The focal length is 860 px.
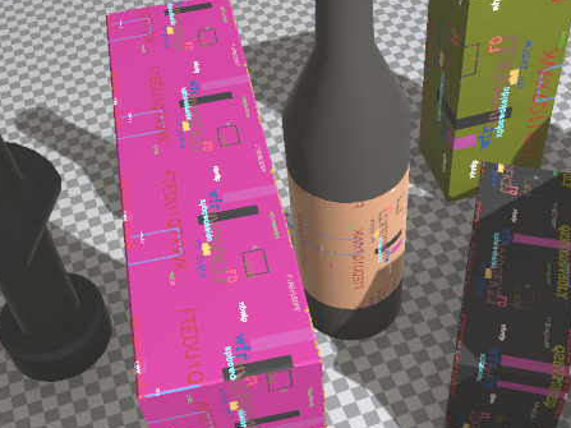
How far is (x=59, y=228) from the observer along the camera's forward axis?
2.313ft

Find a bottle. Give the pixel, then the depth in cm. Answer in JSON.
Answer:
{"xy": [348, 151], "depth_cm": 47.3}

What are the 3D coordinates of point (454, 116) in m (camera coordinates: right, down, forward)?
(0.124, -0.071, 0.626)

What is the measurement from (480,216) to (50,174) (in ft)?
0.92

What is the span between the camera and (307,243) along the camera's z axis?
551 millimetres

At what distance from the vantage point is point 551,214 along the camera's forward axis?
0.56m

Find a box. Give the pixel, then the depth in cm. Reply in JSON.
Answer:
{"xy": [516, 308], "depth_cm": 51.9}

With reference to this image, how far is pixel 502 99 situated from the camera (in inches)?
24.36

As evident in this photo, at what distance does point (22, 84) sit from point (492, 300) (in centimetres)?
52.0

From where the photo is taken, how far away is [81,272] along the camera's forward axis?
0.67 m

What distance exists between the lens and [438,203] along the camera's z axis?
0.69 m

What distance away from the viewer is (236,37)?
0.36 metres

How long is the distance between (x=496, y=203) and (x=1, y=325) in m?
0.35

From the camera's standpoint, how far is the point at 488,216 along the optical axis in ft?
1.86

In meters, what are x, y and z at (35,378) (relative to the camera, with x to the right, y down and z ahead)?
(-0.177, 0.116, 0.607)
